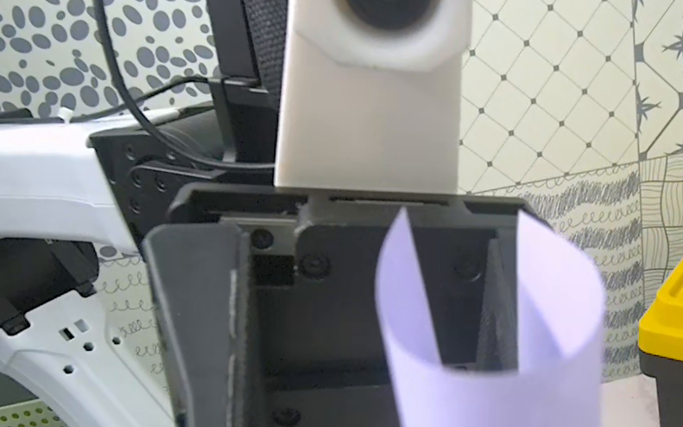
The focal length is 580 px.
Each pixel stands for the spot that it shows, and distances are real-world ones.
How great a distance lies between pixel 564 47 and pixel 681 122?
165 millimetres

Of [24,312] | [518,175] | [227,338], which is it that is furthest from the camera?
[518,175]

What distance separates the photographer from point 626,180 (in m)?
0.647

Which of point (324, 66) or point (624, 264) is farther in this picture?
point (624, 264)

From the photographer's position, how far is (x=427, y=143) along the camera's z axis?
0.528 feet

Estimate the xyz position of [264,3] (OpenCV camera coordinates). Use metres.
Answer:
(-0.022, -0.065, 0.228)

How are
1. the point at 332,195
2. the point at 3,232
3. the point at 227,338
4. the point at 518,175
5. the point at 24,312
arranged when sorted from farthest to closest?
the point at 518,175
the point at 24,312
the point at 3,232
the point at 332,195
the point at 227,338

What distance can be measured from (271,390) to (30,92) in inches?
25.02

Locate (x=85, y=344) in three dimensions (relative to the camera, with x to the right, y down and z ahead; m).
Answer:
(-0.164, 0.087, 0.461)

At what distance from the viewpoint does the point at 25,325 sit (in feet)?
1.473

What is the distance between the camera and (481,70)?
2.095 ft

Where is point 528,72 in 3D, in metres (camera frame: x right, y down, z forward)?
(0.203, -0.145, 0.630)

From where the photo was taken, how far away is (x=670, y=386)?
50.3 cm

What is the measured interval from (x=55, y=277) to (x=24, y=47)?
32.4 centimetres

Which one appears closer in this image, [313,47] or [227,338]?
[227,338]

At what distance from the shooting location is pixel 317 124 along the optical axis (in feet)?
0.530

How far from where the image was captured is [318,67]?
0.502 feet

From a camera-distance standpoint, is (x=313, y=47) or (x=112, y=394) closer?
(x=313, y=47)

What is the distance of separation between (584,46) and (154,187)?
19.75 inches

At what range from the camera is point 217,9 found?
0.249 meters

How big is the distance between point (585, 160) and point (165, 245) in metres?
0.600

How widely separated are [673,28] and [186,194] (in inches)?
23.98

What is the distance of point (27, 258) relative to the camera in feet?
1.500
